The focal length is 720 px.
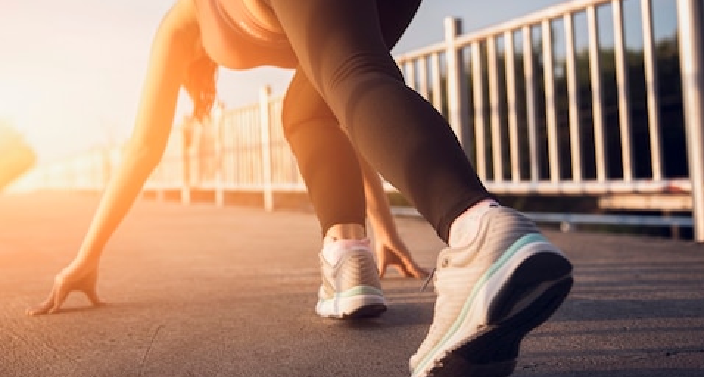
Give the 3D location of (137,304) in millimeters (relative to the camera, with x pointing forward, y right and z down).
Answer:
(2245, -674, 363)

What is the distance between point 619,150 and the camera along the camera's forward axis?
22.1 m

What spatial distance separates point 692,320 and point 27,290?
7.12 feet

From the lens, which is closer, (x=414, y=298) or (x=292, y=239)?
(x=414, y=298)

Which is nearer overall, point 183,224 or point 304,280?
point 304,280

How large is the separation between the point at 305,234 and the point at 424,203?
376cm

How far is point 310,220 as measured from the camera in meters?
6.43

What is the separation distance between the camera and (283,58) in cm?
194

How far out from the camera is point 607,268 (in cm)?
269

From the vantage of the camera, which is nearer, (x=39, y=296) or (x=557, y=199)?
(x=39, y=296)

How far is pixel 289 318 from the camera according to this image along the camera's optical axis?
189 centimetres

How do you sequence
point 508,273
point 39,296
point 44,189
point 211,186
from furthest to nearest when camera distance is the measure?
point 44,189 > point 211,186 > point 39,296 > point 508,273

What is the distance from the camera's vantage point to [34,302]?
7.63 feet

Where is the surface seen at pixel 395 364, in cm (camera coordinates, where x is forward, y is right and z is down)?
(133, 8, 32)

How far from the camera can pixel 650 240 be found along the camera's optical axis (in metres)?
3.65

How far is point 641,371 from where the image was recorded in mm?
1233

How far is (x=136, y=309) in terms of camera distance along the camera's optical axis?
83.7 inches

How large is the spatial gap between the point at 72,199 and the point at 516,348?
1731cm

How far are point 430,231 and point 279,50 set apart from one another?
10.3ft

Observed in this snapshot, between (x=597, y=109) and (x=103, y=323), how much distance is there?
319 centimetres

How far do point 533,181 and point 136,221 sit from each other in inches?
169

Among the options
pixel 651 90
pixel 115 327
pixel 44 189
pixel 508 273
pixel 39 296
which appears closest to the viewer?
pixel 508 273

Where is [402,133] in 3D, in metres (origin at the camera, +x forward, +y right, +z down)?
(1.09, 0.08, -0.08)
